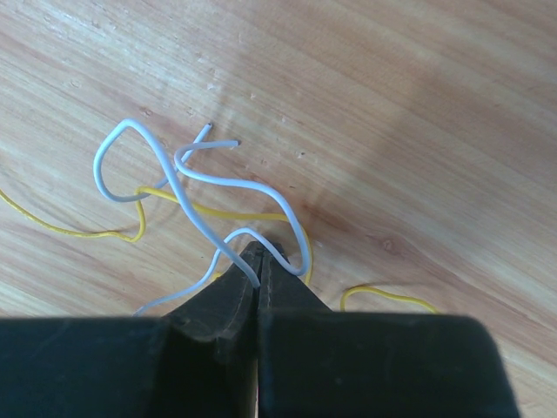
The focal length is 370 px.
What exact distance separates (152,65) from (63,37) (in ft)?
0.107

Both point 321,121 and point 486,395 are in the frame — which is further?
point 321,121

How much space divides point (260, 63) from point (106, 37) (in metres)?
0.052

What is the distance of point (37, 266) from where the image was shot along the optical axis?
0.201 meters

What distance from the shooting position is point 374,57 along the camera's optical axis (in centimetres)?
10.2

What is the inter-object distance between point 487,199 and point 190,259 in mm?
119

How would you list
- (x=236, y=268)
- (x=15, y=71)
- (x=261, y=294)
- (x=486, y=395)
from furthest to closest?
(x=15, y=71) → (x=236, y=268) → (x=261, y=294) → (x=486, y=395)

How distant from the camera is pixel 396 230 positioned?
0.131 m

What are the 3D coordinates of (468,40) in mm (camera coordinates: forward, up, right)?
(94, 43, 49)

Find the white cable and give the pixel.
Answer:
[242,184]

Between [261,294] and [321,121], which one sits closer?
[261,294]

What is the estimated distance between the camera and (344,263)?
0.146 metres

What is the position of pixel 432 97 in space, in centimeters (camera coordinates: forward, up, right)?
(10.4, 3.1, 4.3)

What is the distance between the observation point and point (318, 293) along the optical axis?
0.519 feet

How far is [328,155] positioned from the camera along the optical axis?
12.2 centimetres

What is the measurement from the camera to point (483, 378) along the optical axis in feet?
0.099

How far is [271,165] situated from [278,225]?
2.6 centimetres

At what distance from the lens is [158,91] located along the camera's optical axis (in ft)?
0.407
